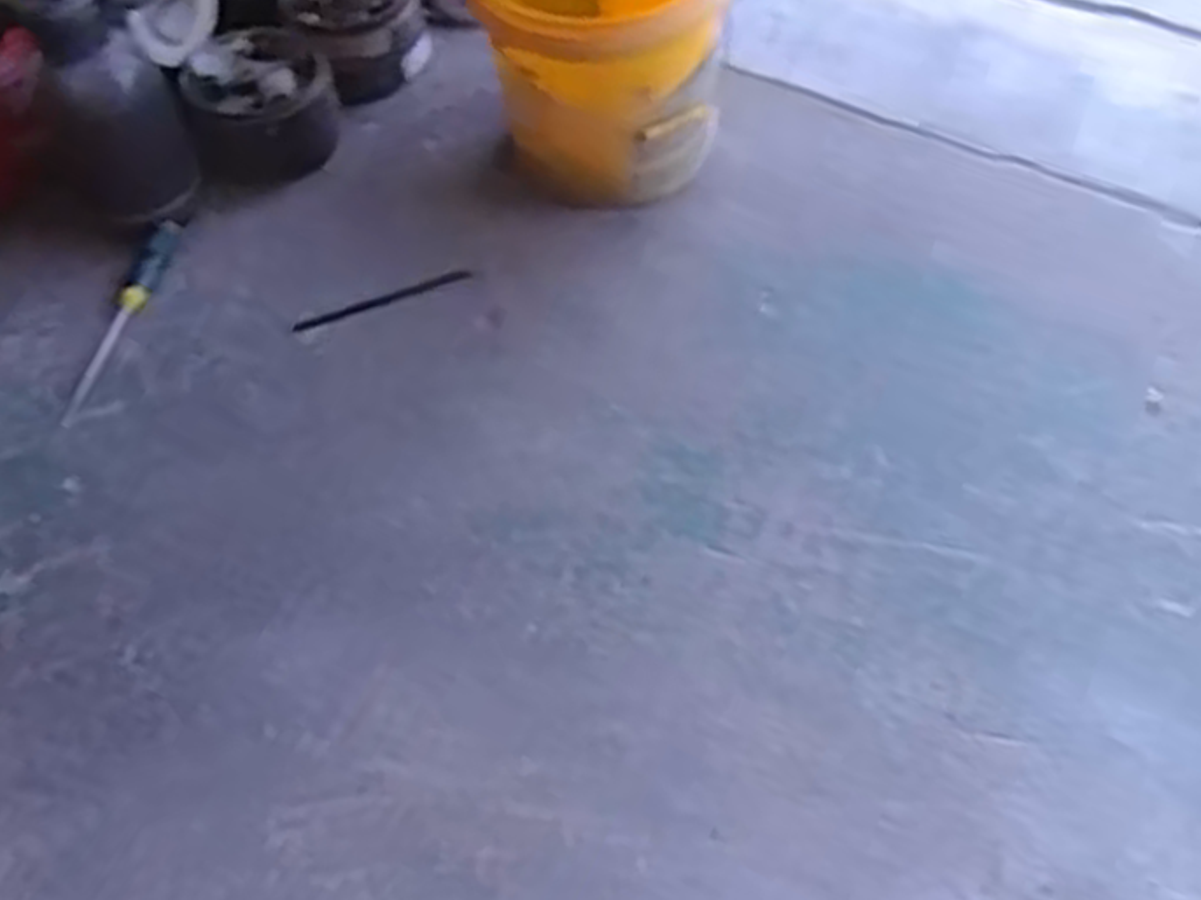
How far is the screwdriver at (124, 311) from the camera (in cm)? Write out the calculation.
Opposite edges: (175, 220), (63, 425)
True size across the view ≈ 23.4 cm
Size in pixels = sqrt((175 - 63)^2 + (425 - 220)^2) = 234 px
Focal length ≈ 1350 px
Distance from the camera = focal length * true size / size in pixels = 1350 * 23.4 / 234 = 135.0 cm
